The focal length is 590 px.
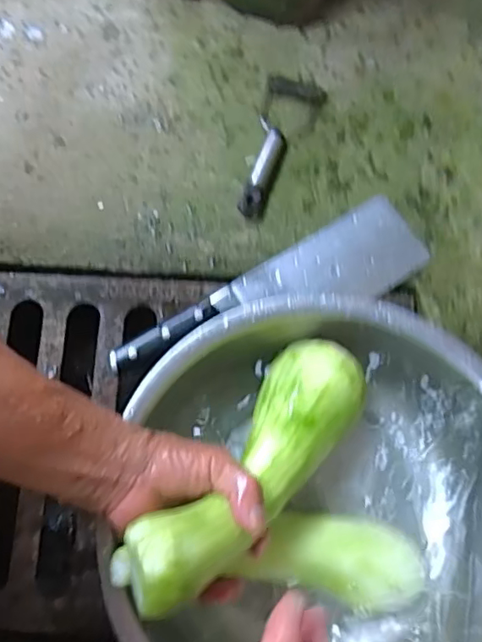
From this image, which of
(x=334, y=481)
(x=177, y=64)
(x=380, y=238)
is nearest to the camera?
(x=334, y=481)

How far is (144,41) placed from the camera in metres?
0.62

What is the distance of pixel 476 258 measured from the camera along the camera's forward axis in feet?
1.82

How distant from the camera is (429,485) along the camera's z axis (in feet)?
1.52

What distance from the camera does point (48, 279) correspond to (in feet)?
1.77

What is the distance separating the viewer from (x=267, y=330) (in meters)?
0.46

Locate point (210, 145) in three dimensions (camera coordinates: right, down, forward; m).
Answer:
(-0.030, -0.176, 0.586)

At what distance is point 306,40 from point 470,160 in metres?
0.21

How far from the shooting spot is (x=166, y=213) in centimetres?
56.6

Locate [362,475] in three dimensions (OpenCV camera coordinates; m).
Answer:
(0.098, 0.125, 0.478)

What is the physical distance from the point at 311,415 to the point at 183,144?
313 millimetres

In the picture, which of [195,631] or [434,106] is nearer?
[195,631]

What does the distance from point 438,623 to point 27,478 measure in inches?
12.32

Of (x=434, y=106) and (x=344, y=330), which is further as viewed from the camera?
(x=434, y=106)

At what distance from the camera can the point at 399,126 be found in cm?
59.6

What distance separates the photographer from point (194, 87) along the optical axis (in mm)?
605

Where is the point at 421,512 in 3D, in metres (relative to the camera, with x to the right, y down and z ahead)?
(0.142, 0.150, 0.462)

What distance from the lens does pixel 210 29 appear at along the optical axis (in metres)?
0.63

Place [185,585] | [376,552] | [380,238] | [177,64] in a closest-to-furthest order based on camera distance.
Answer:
[185,585] < [376,552] < [380,238] < [177,64]

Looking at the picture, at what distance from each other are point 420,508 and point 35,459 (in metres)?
0.30

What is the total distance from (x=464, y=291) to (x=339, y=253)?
121 millimetres

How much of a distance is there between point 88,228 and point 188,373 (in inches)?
7.91

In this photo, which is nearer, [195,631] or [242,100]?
[195,631]
